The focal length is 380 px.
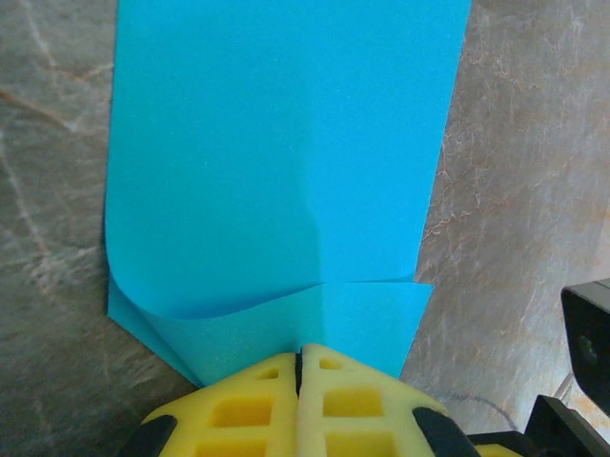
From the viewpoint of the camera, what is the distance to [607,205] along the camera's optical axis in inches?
19.39

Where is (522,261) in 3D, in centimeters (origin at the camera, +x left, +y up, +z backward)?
(-14.0, -2.0, -23.4)

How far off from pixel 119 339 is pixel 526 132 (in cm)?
20.9

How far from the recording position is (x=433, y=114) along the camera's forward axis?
0.123 m

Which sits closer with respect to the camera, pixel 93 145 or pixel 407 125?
pixel 93 145

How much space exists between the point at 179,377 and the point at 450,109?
11.8 cm

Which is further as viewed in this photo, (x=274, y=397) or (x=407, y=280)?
(x=407, y=280)

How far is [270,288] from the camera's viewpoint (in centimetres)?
8.7

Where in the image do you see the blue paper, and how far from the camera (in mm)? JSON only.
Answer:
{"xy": [286, 143], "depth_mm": 83}

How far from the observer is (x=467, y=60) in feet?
0.434

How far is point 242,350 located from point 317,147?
0.050 meters

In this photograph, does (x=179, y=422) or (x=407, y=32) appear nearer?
(x=179, y=422)

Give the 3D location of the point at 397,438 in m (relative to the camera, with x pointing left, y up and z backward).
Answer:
(-0.015, -0.031, -0.056)

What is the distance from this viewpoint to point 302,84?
83 mm

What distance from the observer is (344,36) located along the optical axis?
0.088 metres

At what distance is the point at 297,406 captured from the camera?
0.064 meters

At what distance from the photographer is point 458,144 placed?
0.139 m
